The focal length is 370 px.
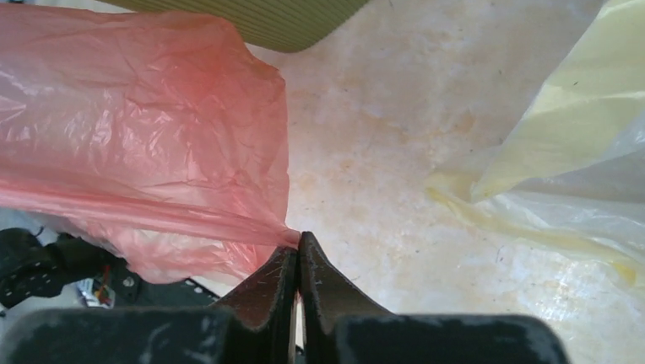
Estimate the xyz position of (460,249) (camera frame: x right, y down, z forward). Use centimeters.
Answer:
(12.0, 5.9, 32.0)

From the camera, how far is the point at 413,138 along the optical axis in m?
0.330

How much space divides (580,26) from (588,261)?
0.175 meters

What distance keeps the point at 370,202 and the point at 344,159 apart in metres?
0.049

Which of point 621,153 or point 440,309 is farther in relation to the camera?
point 440,309

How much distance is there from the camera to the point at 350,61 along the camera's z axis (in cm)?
34.9

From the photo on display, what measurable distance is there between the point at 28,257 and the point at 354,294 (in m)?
0.497

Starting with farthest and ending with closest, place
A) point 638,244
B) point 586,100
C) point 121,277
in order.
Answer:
point 121,277
point 638,244
point 586,100

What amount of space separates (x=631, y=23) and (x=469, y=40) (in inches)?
8.42

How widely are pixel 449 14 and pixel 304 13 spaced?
12.2cm

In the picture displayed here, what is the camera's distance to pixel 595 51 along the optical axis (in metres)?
0.109

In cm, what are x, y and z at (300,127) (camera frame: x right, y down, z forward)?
(-2.3, -5.6, 37.9)

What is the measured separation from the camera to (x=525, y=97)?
0.953 feet

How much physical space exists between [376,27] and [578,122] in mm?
257

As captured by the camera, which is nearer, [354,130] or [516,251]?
[516,251]

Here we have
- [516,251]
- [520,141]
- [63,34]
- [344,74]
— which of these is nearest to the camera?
[520,141]

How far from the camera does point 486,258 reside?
1.023 feet

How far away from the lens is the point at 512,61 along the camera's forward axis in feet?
0.959

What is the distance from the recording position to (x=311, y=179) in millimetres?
377

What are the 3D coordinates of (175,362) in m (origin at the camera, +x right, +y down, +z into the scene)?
(-0.012, 0.015, 0.029)

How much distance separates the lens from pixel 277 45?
13.34 inches

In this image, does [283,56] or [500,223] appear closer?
[500,223]

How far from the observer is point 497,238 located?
1.006 feet
